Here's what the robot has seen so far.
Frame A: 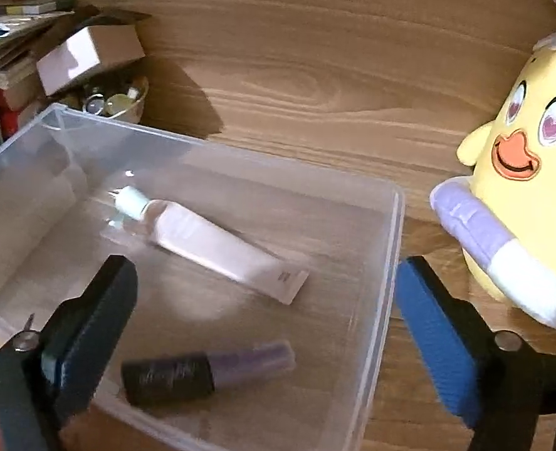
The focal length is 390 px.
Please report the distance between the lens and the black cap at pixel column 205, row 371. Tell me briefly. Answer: Maybe 183 mm.
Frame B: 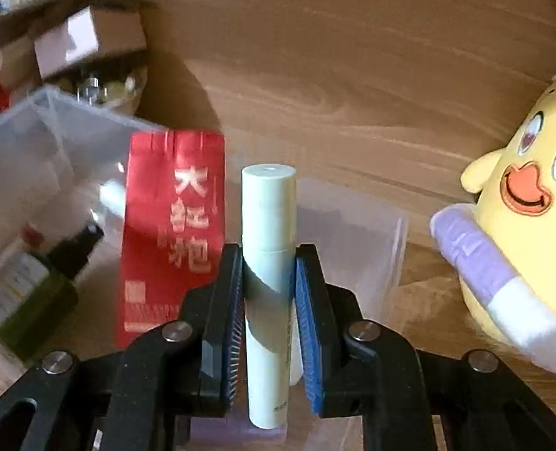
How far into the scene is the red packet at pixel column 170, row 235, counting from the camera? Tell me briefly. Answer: Depth: 198 mm.
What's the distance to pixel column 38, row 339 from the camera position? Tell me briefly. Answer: Maybe 172 mm.
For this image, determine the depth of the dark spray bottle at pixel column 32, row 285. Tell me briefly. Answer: About 170 mm.
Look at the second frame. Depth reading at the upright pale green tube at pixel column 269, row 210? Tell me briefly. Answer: Around 107 mm.
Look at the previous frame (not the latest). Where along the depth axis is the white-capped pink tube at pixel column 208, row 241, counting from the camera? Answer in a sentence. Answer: Its depth is about 258 mm.
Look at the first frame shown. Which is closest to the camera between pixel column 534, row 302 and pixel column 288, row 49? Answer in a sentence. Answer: It looks like pixel column 534, row 302 is nearer.
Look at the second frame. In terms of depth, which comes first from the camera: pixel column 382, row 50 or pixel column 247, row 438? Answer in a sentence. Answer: Pixel column 247, row 438 is closer.
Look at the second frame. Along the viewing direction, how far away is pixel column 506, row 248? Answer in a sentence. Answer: It's roughly 182 mm from the lens.
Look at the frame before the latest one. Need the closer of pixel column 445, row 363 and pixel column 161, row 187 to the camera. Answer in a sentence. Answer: The nearer one is pixel column 445, row 363.
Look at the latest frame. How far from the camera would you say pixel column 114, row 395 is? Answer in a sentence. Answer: I'd say 59 mm.
